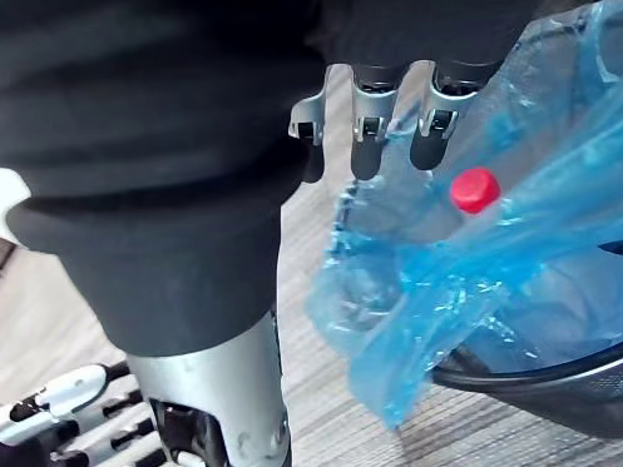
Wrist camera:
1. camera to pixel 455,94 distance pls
The depth is 13.0 cm.
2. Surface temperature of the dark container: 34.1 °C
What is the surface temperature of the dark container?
The surface temperature of the dark container is 34.1 °C.
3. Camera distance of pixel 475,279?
Close to 17.3 cm.
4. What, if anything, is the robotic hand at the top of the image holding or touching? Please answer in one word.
Nothing
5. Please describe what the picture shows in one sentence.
A robotic hand with black and silver fingers is positioned near a dark container lined with a translucent blue plastic bag, with a small red object by the bag, above a wood-patterned surface.
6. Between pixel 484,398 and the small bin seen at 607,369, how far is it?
They're about 28.3 cm apart.
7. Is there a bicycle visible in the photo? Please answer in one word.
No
